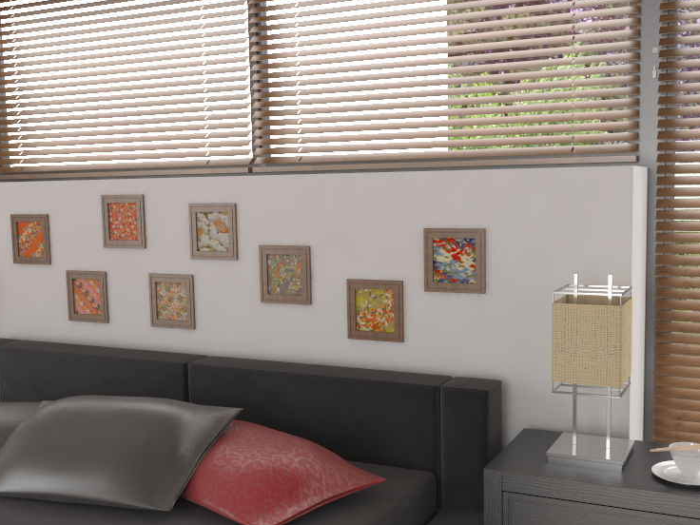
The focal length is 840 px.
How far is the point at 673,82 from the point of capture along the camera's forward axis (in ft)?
8.49

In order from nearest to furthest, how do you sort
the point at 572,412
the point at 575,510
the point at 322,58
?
the point at 575,510 → the point at 572,412 → the point at 322,58

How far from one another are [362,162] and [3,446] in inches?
59.6

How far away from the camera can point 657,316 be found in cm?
263

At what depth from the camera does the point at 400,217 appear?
2.69 metres

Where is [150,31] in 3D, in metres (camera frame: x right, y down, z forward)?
(-0.80, -0.92, 3.42)

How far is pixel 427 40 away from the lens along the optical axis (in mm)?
2898

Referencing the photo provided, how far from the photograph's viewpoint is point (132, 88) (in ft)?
11.4

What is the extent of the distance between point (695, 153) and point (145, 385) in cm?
198

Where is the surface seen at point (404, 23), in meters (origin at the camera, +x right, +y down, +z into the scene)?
(0.19, -0.82, 2.92)

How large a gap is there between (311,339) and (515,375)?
2.36 ft

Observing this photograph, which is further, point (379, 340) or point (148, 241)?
point (148, 241)

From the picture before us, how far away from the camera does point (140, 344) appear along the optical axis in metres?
3.22

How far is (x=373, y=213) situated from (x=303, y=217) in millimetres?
259

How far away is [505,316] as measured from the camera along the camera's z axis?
2562mm

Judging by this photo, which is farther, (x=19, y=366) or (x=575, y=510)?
(x=19, y=366)

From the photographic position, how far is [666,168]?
2582 millimetres

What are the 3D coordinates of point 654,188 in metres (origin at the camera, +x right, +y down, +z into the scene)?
(0.96, -0.23, 2.63)

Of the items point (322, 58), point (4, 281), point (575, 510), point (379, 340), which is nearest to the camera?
point (575, 510)

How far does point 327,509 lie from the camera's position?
87.3 inches

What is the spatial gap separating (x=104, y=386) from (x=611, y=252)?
183 cm

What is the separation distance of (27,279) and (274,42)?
1.39 m

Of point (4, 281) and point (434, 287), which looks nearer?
point (434, 287)
